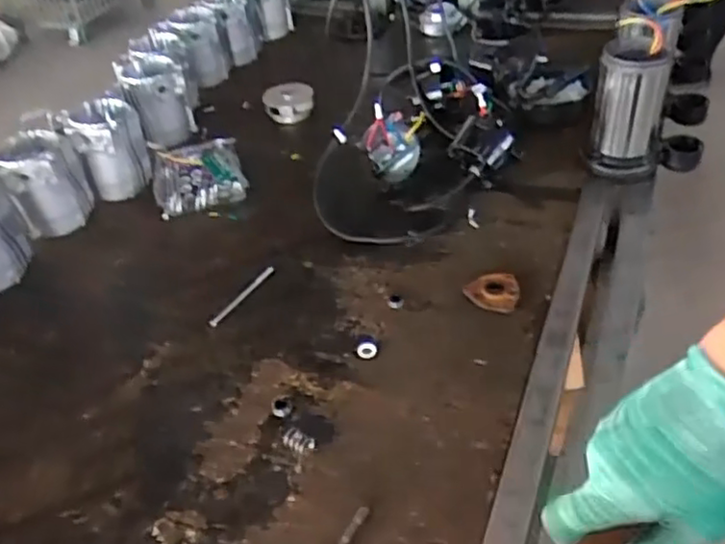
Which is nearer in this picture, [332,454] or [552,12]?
[332,454]

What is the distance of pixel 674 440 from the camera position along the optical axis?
0.349m

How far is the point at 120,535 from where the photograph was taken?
638mm

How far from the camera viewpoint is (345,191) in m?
0.982

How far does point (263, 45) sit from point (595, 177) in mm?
867

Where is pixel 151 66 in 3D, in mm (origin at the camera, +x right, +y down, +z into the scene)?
(-383, -372, 1195)

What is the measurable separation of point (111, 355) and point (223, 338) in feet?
0.461

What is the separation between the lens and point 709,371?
36.2 cm

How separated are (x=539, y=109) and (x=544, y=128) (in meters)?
0.038

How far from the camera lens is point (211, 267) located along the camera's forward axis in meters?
0.950

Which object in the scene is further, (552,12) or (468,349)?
(552,12)

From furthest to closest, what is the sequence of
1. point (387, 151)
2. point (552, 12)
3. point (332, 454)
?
point (552, 12)
point (387, 151)
point (332, 454)

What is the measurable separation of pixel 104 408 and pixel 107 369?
56 millimetres

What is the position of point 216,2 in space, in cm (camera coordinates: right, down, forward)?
(-30.5, -56.5, 138.0)

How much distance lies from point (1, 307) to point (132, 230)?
21.6 cm

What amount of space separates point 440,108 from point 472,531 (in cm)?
76.5

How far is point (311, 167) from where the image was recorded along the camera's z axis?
3.782ft

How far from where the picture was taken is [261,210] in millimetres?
1065

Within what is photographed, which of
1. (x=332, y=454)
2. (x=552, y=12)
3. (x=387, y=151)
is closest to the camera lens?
(x=332, y=454)

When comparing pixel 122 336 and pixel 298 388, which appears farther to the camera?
pixel 122 336

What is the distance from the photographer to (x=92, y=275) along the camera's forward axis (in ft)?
3.146

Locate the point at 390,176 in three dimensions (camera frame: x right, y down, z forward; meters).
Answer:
(0.044, -0.150, 1.032)

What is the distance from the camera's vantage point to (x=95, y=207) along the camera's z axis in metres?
1.056
